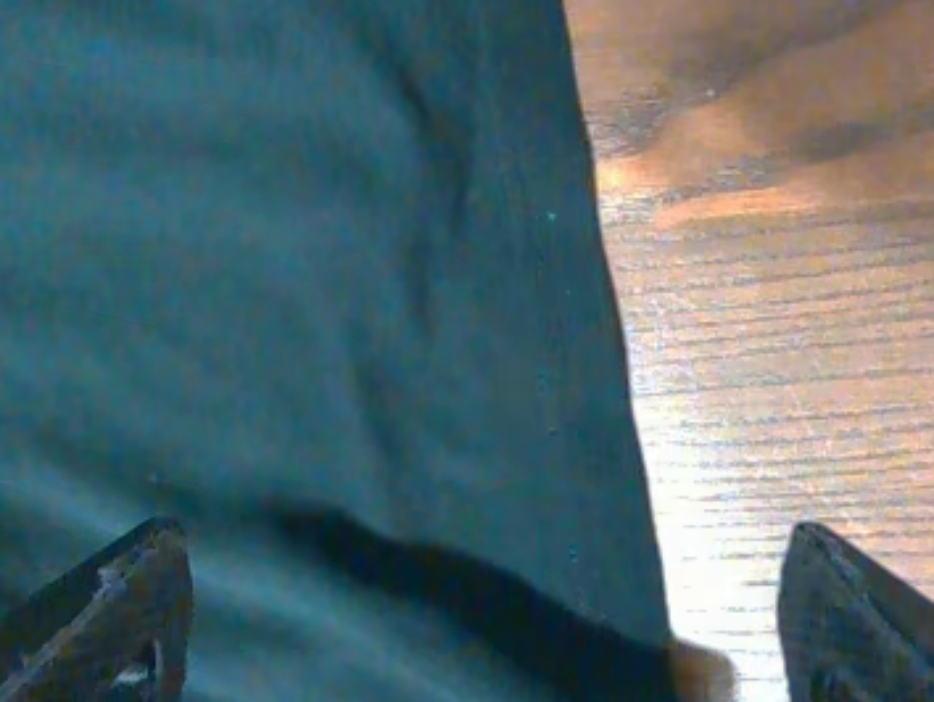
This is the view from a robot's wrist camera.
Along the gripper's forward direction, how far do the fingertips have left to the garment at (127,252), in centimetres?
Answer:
13.3
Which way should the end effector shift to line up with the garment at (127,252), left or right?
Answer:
left
